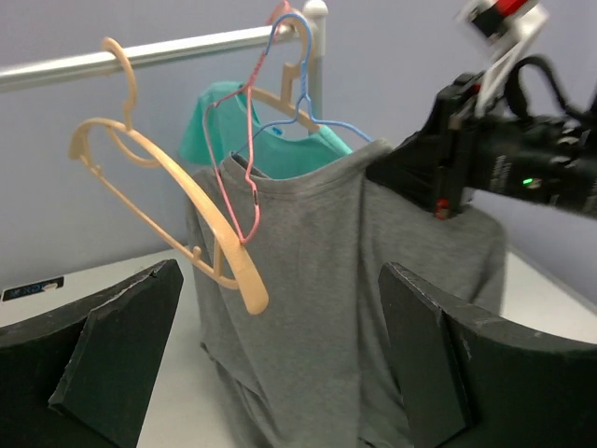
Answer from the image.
Who is nearer to the camera, point [25, 29] or point [369, 78]?
Point [25, 29]
As seen in the photo, which lies farther from the camera: point [94, 325] or point [568, 252]?
Point [568, 252]
2 inches — is point [465, 346] closer than that to the camera? (yes/no)
No
Of point [302, 57] and point [440, 25], which one is farther from the camera?
Point [440, 25]
What's the 3D distance point [25, 29] to point [369, 78] in inches?
24.8 inches
